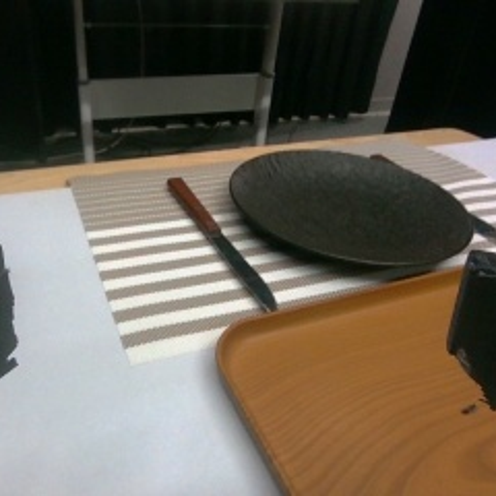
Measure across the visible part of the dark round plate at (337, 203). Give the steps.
Physical span ≈ 20.1 cm
Edges: (231, 188), (471, 228)
Span in pixels = √((471 − 231)² + (228 − 188)²) = 243 px
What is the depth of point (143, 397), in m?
0.241
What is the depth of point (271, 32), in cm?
168.8
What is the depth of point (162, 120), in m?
2.292
